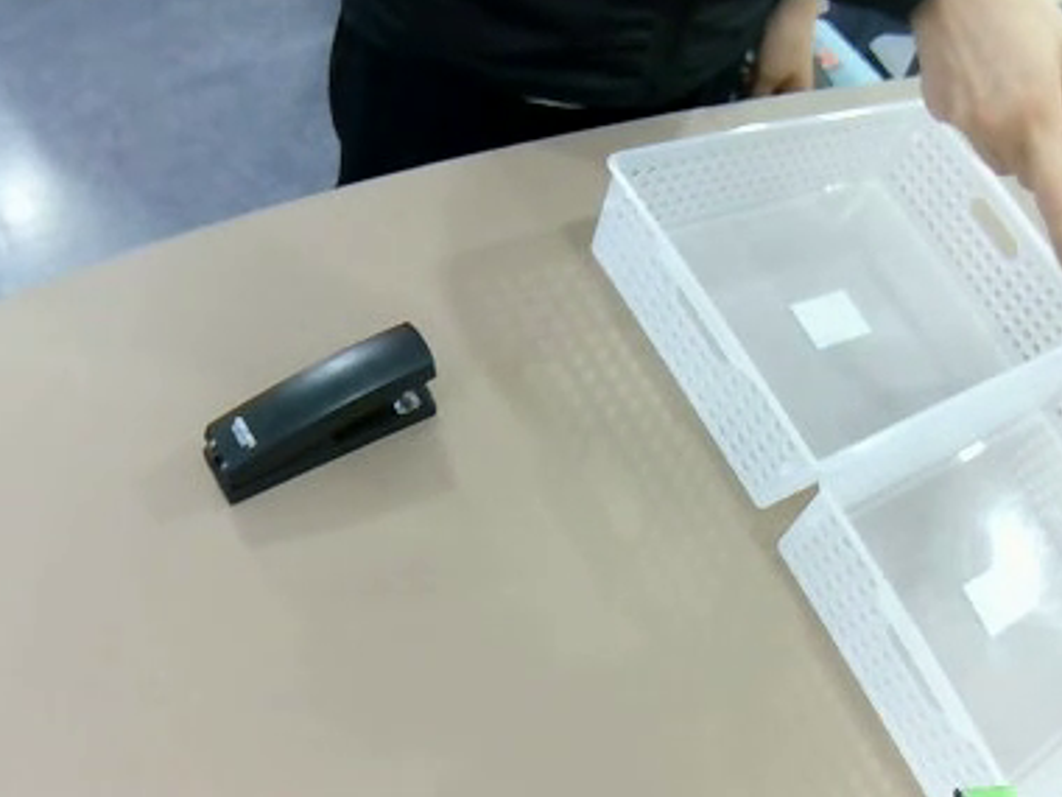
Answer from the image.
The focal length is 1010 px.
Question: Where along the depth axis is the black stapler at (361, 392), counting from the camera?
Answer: 467 mm

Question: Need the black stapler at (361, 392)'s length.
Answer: 116 mm

